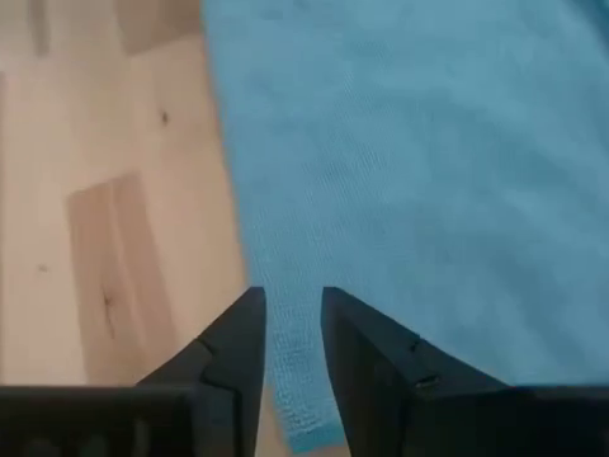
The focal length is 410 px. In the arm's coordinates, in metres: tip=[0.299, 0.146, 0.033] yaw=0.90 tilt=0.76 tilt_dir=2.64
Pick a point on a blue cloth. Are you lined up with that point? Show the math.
Blue cloth: pixel (289, 305)
Going straight down, the gripper lands at: (300, 326)
Gap right in the picture ≈ -0.004 m
Gap up in the picture ≈ 0.008 m
Picture right, in the arm's axes = (cos(yaw), sin(yaw)) = (cos(0.90), sin(0.90)) = (0.622, 0.783)
Picture up, in the arm's axes = (-sin(yaw), cos(yaw)) = (-0.783, 0.622)
Move = gap right × picture right + gap up × picture up = -0.004 × (0.622, 0.783) + 0.008 × (-0.783, 0.622) = (-0.009, 0.002) m
Goal = tip + move = (0.299, 0.146) + (-0.009, 0.002) = (0.290, 0.148) m
Distance to move = √((-0.009)² + 0.002²) = 0.009 m
Lined up (within 0.02 m)? 0.009 < 0.02, so yes
